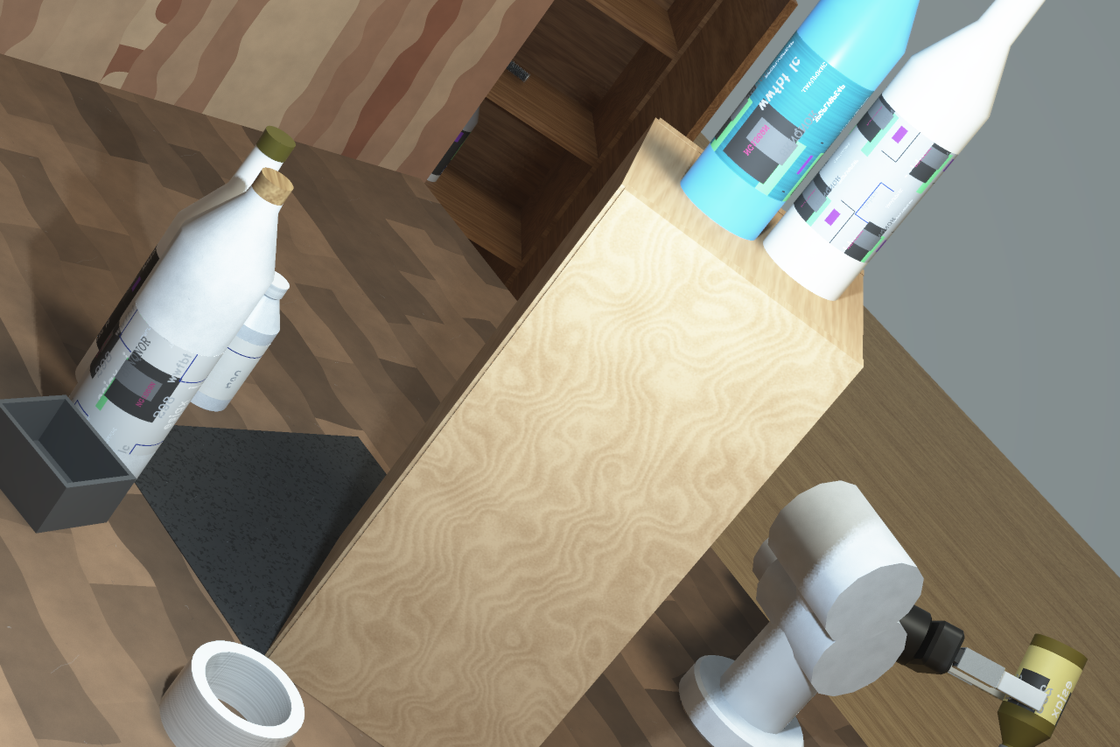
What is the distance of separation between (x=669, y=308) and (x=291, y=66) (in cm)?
117.0

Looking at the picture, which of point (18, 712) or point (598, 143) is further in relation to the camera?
point (598, 143)

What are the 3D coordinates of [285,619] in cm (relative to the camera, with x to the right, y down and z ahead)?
(-23.7, 21.3, 164.0)

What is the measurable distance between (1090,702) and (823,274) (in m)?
3.722

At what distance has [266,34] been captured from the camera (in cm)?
238.8

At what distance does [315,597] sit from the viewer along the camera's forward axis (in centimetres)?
154.4

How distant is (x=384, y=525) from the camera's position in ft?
4.963

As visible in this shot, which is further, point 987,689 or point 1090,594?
point 1090,594

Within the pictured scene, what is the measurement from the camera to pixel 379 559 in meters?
1.524

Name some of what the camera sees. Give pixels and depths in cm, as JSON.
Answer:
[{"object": "bin", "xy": [67, 456], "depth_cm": 160.4}]

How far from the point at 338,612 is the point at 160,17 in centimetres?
101.0

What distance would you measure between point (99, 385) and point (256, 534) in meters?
0.216

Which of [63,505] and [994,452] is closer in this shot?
[63,505]

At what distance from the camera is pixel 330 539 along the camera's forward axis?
1.790 metres

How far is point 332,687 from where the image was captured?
1570 mm

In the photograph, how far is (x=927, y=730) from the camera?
13.510ft

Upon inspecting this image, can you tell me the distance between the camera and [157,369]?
1.574 meters

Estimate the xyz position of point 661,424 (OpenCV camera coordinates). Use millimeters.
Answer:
(77, 39, 1448)
